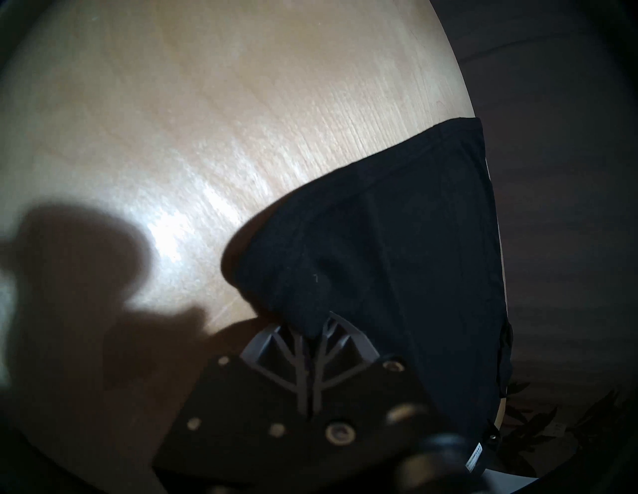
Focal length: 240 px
[INFO] front-most of the spot at pixel (532, 134), the spot at pixel (165, 60): The spot at pixel (165, 60).
[INFO] depth to the spot at pixel (463, 268): 27.2 cm.
[INFO] measured depth of the spot at pixel (346, 329): 10.5 cm.
[INFO] the spot at pixel (441, 305) distance from viewpoint: 22.7 cm.
[INFO] shallower of the spot at pixel (243, 311) and the spot at pixel (429, 105): The spot at pixel (243, 311).
